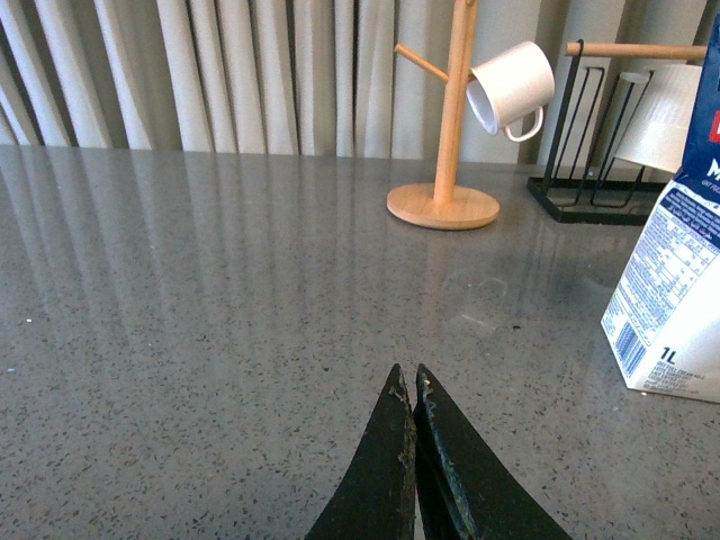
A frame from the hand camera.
**What's the camera's distance to the surface at [249, 290] (inches)? Just the number.**
14

**Would you say the surface at [156, 62] is behind the surface at [71, 309], depth-wise, from the camera's view?**
Yes

**which one is more distant the surface at [307, 480] or the surface at [51, 46]**
surface at [51, 46]

**How far into the scene is the surface at [204, 237], counting from the camera (inches)? Just the number.**
17

**Please compute the straight-line distance between the surface at [51, 46] and the surface at [249, 290]. I need it in inches. Just the number.**
24

